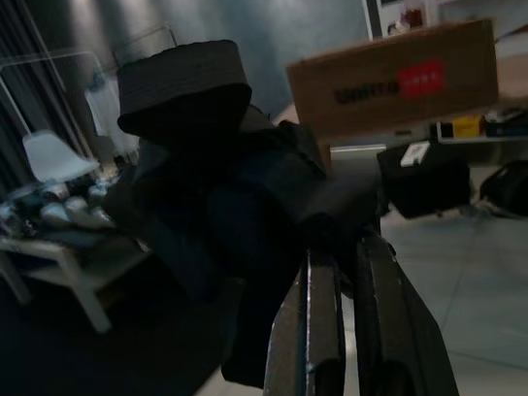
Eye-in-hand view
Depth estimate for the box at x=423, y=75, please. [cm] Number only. 90.1
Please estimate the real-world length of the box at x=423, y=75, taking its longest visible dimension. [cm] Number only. 46.0
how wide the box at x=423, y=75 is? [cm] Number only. 20.5
